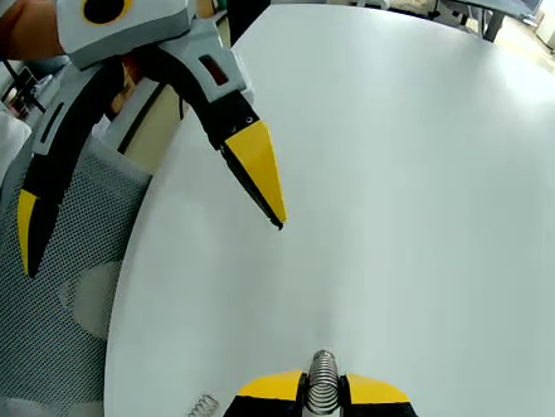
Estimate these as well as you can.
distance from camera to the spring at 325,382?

3.6 in

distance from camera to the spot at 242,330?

7.7 in

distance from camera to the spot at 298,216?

9.1 in

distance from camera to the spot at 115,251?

10.3 in

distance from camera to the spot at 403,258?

7.9 in

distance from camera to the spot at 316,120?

11.0 in

